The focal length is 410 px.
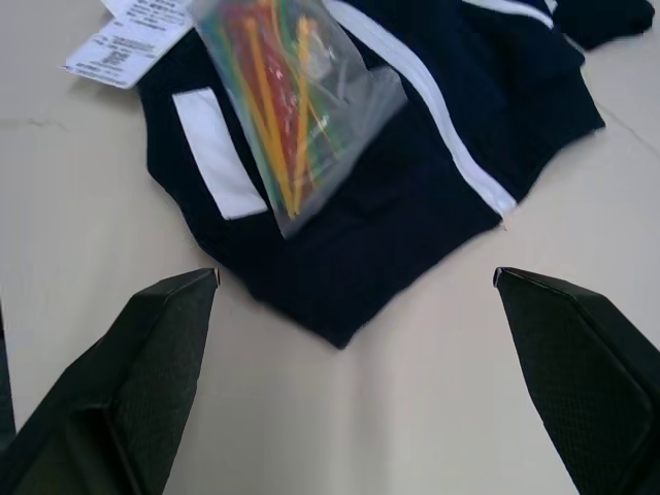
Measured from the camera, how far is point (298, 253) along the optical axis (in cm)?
19.6

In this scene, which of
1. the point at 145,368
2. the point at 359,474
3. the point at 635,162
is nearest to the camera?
the point at 145,368

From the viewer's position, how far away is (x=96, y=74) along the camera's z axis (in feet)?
0.86

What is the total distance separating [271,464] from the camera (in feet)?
0.55

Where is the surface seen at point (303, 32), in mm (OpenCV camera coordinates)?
(-12, -132, 250)

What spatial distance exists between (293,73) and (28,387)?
0.21 m

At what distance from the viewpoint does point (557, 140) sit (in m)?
0.25

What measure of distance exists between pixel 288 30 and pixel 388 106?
0.09m

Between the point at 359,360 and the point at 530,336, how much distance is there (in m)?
0.11

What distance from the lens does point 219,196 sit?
0.693 feet

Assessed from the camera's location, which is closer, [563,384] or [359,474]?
[563,384]

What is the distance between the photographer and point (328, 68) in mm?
234

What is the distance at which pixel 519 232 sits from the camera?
0.739 ft

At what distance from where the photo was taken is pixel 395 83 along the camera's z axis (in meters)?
0.21

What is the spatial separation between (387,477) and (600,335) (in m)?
0.13

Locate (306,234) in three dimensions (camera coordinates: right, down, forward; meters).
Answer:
(-0.008, -0.006, 0.200)

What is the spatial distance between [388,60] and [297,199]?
4.65 inches

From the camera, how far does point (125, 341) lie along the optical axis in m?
0.06

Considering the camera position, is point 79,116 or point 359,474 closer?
point 359,474

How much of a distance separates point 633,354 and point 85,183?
26.8cm

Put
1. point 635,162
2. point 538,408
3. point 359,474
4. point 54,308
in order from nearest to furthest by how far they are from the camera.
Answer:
point 538,408, point 359,474, point 54,308, point 635,162

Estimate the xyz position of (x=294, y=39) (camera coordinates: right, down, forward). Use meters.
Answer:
(-0.018, -0.126, 0.246)

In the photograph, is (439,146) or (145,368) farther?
(439,146)
